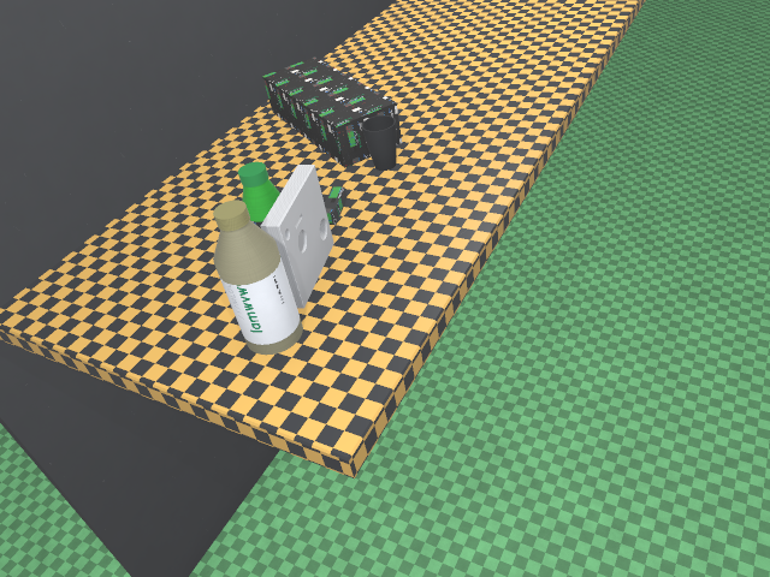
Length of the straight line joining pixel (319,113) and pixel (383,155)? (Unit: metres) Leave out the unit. 0.12
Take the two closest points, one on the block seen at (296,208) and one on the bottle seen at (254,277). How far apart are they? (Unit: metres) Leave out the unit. 0.01
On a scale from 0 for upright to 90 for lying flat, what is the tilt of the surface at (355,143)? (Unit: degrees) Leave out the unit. 0
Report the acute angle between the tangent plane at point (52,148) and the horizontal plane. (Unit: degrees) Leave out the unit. 90
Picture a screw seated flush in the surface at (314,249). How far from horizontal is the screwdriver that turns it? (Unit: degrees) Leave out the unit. 0
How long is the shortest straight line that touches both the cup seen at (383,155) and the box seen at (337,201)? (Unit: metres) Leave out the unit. 0.07
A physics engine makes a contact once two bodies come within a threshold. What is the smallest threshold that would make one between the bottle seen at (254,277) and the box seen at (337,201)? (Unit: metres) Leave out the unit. 0.16
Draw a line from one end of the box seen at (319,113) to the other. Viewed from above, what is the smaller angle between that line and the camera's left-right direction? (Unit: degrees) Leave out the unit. 58
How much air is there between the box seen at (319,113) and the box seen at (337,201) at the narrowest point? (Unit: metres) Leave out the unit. 0.08
